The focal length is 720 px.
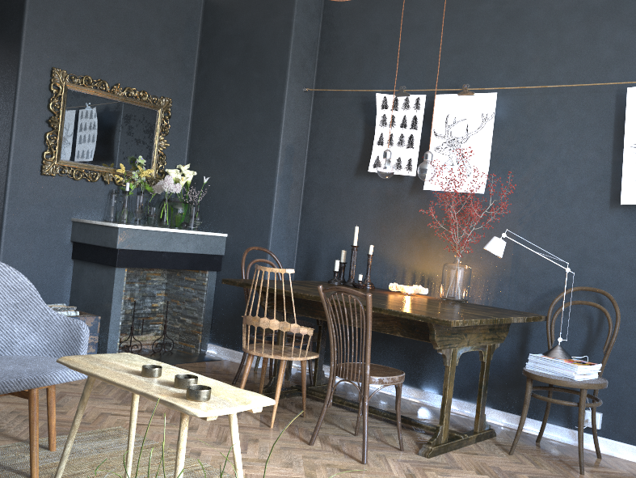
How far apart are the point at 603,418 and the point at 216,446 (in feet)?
7.20

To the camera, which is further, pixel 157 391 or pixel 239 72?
pixel 239 72

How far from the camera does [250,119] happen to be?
5.67m

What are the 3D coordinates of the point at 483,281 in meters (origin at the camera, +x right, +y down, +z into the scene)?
(1.07, 0.27, 4.57)

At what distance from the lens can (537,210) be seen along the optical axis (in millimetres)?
4363

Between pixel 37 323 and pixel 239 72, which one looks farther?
pixel 239 72

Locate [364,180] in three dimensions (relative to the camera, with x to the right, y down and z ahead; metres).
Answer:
(0.35, -0.43, 5.26)

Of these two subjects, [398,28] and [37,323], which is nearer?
[37,323]

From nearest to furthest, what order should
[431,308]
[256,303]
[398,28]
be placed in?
[431,308]
[398,28]
[256,303]

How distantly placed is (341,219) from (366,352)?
2.10m

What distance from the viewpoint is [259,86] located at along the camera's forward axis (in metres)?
5.62

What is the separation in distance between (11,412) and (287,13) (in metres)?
3.42

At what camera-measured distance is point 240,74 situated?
5.78 meters

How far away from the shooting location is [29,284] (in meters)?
3.12

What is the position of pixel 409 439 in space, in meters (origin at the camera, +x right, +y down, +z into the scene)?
(0.50, 1.09, 3.87)

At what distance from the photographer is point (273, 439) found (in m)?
3.62

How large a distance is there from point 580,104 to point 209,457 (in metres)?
2.89

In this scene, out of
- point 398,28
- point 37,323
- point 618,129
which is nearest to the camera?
point 37,323

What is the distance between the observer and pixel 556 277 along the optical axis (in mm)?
4255

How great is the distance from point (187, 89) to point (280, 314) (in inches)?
99.9

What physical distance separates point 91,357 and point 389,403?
2572mm

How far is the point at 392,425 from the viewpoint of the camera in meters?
4.12

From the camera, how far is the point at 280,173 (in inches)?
215
